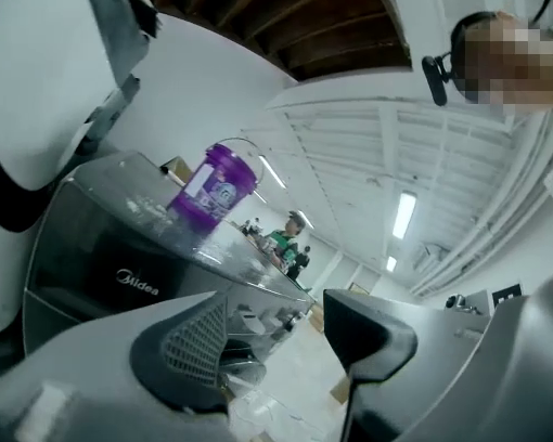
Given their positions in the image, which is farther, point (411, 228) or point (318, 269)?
point (318, 269)

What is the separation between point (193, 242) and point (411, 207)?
227.1 cm

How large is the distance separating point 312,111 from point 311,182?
1786mm

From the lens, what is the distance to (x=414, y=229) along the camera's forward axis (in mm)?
2267

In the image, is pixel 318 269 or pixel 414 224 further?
pixel 318 269

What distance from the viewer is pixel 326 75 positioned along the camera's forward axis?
1264 millimetres

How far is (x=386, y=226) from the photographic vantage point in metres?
2.710

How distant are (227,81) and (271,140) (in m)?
2.142

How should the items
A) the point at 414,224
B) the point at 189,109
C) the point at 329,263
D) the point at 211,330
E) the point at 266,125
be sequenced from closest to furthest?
the point at 211,330 < the point at 189,109 < the point at 414,224 < the point at 266,125 < the point at 329,263

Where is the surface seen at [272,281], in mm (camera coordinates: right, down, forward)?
(-8, 129, 341)

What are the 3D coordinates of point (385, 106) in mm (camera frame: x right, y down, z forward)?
(929, -954, 1054)

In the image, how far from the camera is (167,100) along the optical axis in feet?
3.141

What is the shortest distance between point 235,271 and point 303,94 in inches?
78.47

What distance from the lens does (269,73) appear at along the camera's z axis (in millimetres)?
1315

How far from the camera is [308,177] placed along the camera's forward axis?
11.422 feet

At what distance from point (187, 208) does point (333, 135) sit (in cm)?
232.3

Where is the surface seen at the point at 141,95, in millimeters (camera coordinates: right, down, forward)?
(-1016, -928, 815)

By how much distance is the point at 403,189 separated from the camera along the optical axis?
1774 millimetres

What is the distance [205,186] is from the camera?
1.146ft

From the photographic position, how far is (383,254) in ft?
12.351

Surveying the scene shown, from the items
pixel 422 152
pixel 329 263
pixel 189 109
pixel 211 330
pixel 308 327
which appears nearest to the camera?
pixel 211 330

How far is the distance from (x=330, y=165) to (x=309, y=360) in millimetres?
3054

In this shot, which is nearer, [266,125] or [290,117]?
[290,117]
